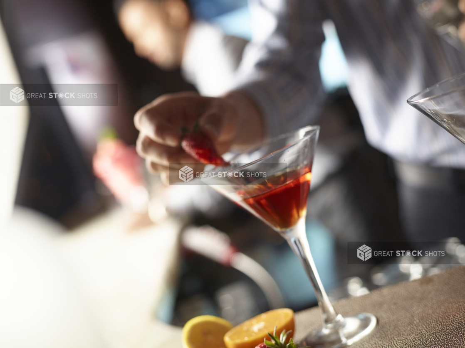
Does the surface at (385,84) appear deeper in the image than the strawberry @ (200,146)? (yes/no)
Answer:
yes
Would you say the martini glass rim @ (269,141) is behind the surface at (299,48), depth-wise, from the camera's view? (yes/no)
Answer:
no
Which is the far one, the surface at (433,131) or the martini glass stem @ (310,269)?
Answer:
the surface at (433,131)
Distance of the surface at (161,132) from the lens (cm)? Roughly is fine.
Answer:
51 cm
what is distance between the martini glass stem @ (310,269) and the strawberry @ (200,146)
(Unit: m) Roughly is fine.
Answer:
0.14 m
